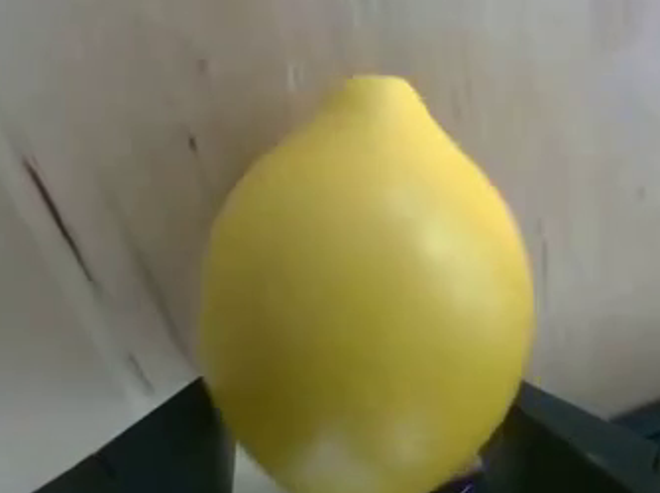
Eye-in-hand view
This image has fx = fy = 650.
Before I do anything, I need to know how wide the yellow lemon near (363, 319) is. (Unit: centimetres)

4.7 centimetres wide.

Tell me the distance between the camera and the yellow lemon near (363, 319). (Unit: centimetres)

7.3 centimetres, roughly.

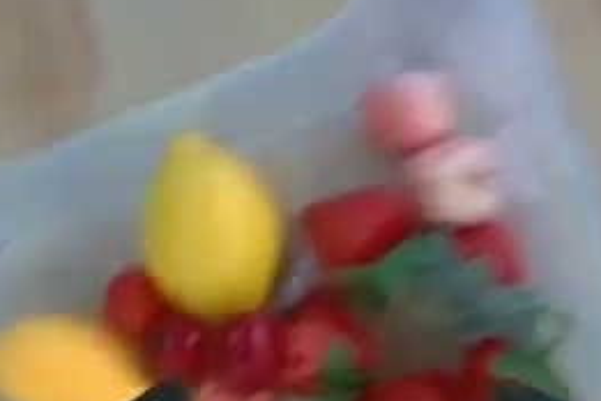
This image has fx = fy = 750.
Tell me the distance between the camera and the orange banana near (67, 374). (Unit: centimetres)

22.9 centimetres, roughly.

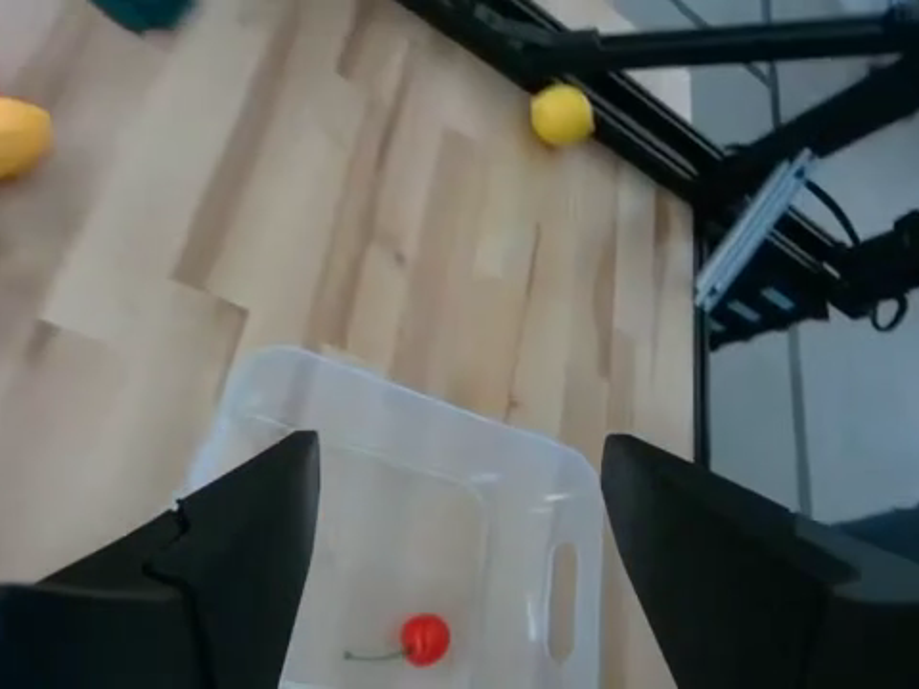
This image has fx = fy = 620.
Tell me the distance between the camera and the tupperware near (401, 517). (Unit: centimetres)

34.2 centimetres, roughly.

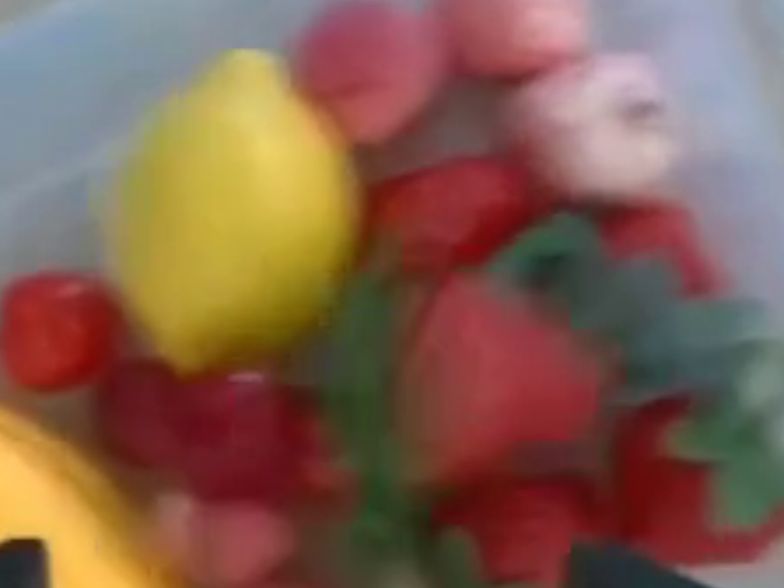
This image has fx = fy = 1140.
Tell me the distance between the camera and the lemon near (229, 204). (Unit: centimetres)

19.1 centimetres, roughly.

